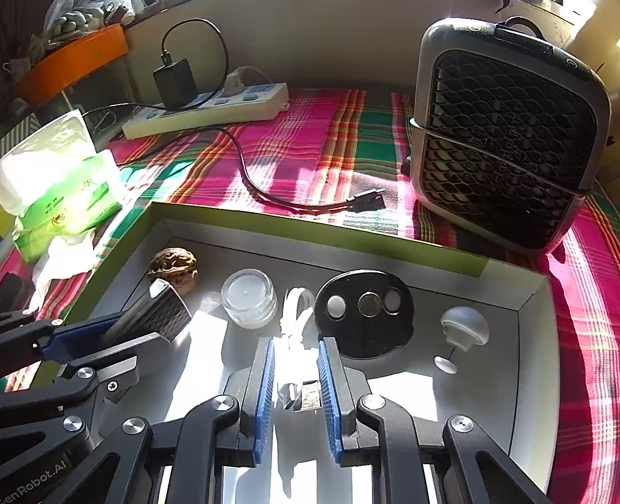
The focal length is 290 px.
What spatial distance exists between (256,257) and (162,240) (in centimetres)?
7.3

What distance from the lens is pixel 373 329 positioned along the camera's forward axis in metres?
0.125

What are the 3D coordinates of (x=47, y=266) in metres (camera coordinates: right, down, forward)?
(-0.223, 0.007, 0.173)

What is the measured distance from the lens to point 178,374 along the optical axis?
13.0 centimetres

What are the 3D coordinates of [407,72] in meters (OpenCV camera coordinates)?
(0.154, -0.280, 0.373)

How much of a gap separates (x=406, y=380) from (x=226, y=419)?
0.086 m

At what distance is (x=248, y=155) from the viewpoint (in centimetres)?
26.2

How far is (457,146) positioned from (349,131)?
0.527 feet

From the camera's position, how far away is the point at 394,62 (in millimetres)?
366

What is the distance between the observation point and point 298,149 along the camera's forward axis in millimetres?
261

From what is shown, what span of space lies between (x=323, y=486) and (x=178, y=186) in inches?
9.93

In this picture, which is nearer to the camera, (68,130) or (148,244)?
(148,244)

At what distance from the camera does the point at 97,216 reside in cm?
21.9

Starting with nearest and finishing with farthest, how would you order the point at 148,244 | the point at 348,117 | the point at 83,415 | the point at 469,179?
the point at 83,415
the point at 469,179
the point at 148,244
the point at 348,117

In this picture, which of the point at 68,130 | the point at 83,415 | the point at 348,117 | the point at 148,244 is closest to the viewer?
the point at 83,415

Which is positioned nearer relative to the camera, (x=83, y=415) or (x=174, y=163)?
(x=83, y=415)

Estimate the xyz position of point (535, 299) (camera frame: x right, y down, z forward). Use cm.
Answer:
(11.6, 2.1, 11.5)

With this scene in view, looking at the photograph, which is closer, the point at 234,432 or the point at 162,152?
the point at 234,432

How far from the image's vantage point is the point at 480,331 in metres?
0.110

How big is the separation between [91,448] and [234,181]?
0.215 meters

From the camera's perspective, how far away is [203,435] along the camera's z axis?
2.34 inches

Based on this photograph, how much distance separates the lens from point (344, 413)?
0.232 feet

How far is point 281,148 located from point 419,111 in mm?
148
